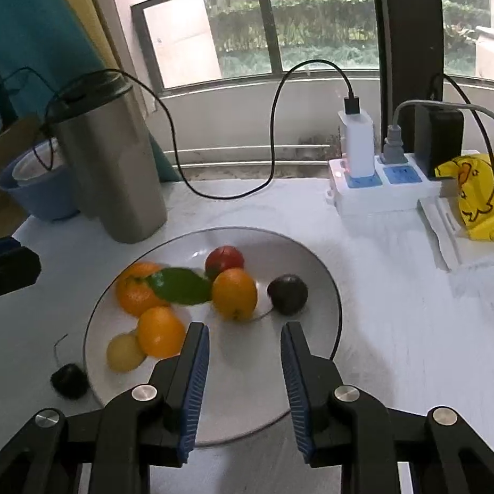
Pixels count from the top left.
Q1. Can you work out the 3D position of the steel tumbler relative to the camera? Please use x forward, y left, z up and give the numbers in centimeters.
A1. (27.3, 11.8, 7.3)

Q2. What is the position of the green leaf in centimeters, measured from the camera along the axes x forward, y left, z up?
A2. (22.7, 4.5, -2.8)

